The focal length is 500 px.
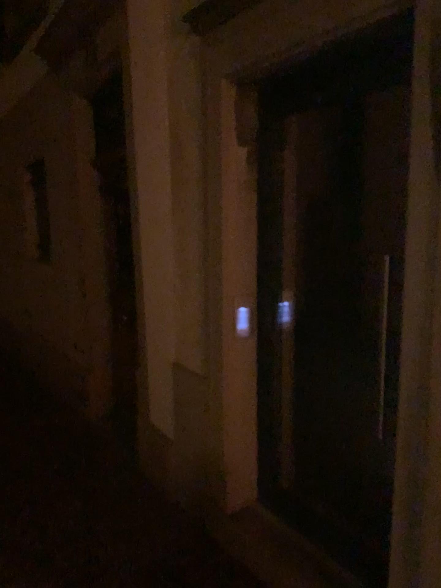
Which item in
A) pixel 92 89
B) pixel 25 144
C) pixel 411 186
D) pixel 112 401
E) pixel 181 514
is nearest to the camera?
pixel 411 186

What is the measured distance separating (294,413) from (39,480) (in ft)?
6.19

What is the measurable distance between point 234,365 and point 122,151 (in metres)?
1.82

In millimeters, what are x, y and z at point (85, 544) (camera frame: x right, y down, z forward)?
(-660, 1259, 2428)

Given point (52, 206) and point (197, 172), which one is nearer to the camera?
point (197, 172)

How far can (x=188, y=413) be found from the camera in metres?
2.56

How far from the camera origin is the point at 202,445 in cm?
247

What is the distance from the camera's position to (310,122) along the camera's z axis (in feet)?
6.27

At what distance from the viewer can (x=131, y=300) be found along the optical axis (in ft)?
12.3

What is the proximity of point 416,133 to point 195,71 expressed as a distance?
125cm

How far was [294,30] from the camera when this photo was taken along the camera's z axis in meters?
1.67

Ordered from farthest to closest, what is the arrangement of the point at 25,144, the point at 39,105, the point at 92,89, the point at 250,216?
the point at 25,144 > the point at 39,105 > the point at 92,89 > the point at 250,216

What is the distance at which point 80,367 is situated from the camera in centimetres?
431

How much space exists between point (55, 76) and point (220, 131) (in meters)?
2.34

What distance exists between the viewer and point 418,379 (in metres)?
1.37

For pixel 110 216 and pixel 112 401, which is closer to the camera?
pixel 110 216

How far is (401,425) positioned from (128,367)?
2.69 m

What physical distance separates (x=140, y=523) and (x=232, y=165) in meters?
1.87

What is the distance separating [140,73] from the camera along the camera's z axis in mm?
2666

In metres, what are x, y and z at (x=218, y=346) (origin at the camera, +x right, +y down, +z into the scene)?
(-0.01, 0.27, 2.24)

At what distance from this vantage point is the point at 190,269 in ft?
8.00

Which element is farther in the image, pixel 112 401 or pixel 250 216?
pixel 112 401

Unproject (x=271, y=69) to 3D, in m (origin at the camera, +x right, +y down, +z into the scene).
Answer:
(0.19, -0.81, 1.85)
